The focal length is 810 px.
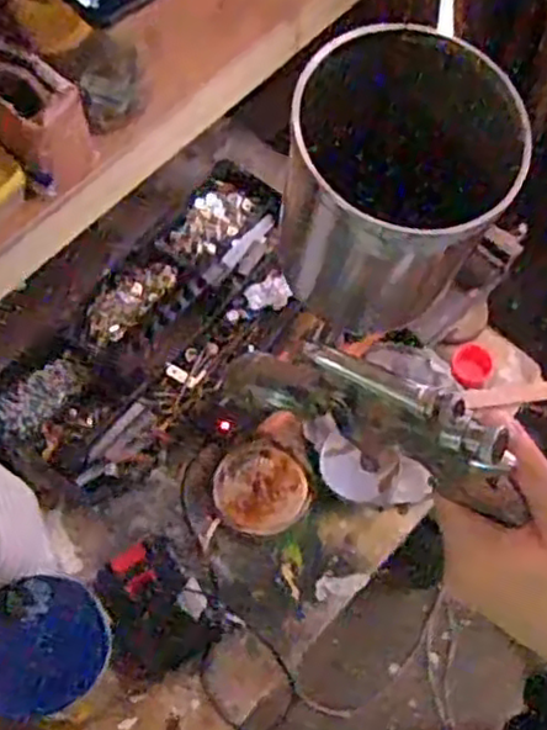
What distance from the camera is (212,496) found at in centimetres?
74.2

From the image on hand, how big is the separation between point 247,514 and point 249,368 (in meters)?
0.142

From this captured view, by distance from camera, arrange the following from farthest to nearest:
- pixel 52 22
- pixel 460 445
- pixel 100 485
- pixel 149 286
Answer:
pixel 149 286 → pixel 100 485 → pixel 52 22 → pixel 460 445

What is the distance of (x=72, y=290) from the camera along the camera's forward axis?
31.42 inches

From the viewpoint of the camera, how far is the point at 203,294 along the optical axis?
2.571 ft

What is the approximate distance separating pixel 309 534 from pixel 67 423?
0.812ft

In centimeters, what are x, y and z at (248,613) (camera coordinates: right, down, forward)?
(-2.3, 22.1, 71.3)

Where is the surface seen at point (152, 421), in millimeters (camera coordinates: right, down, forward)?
(-112, 53, 764)

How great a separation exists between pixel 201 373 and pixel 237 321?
6.1 cm

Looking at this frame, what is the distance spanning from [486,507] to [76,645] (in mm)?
412

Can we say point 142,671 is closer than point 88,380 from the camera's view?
Yes

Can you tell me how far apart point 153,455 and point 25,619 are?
0.600 ft

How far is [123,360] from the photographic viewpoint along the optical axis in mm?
786

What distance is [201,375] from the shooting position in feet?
2.565

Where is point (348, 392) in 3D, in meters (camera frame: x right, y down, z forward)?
(0.072, 0.027, 0.779)

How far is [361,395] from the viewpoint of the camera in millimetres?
777

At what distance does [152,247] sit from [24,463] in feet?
0.813

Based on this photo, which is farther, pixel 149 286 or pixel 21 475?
pixel 149 286

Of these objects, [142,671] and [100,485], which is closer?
[142,671]

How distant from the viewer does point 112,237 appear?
838mm

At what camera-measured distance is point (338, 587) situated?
2.321 feet

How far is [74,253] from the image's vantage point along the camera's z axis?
819mm

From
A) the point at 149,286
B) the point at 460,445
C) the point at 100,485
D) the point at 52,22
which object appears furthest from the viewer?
the point at 149,286
